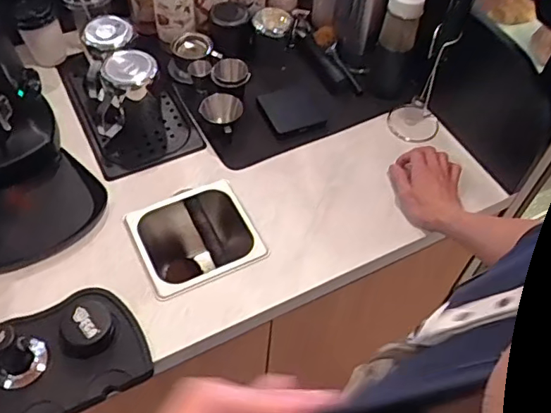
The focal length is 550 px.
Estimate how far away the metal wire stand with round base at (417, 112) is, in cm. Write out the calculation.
Edges: (461, 32), (388, 127)
Physical size ≈ 19.4 cm
Apparent size = √((461 − 388)² + (127 − 32)²) = 120 px
Depth = focal length × physical size / apparent size = 550 × 19.4 / 120 = 88.9 cm
